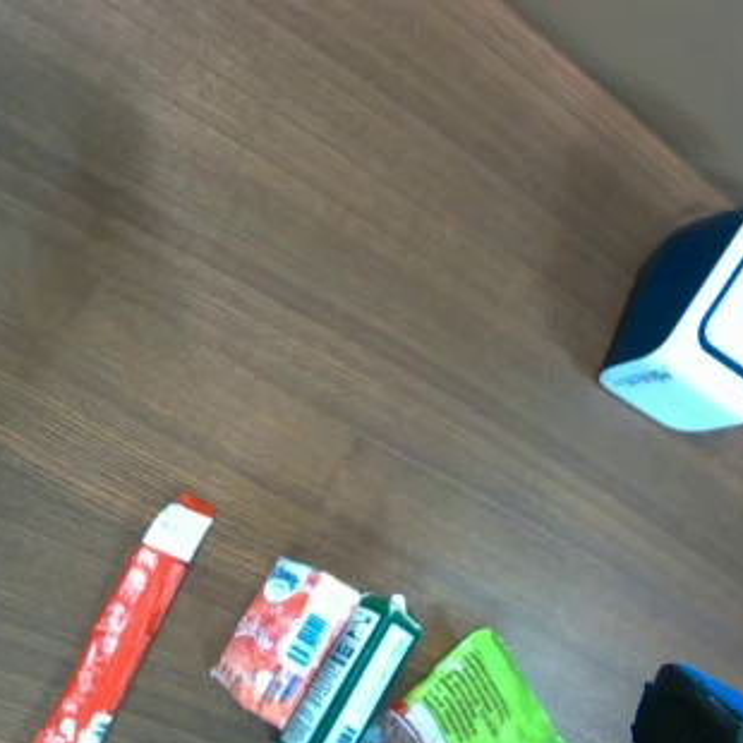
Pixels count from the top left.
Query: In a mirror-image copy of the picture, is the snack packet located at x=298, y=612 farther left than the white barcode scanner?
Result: No.
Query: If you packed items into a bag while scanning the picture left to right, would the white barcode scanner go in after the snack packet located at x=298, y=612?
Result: Yes.
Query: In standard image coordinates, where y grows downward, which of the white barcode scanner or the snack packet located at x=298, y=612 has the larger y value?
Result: The snack packet.
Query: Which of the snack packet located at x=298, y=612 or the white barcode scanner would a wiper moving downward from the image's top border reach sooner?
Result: The white barcode scanner.
